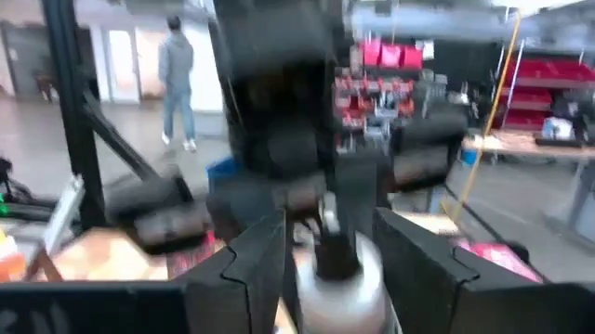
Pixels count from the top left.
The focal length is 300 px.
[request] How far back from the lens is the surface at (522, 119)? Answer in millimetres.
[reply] about 4147 mm
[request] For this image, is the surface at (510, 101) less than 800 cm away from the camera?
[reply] yes
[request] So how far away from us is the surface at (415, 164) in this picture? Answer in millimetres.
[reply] about 170 mm
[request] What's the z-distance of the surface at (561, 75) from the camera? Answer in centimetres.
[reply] about 400.4 cm
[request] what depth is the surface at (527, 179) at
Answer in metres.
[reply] about 3.732 m
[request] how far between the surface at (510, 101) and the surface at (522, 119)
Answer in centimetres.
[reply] about 32.3 cm
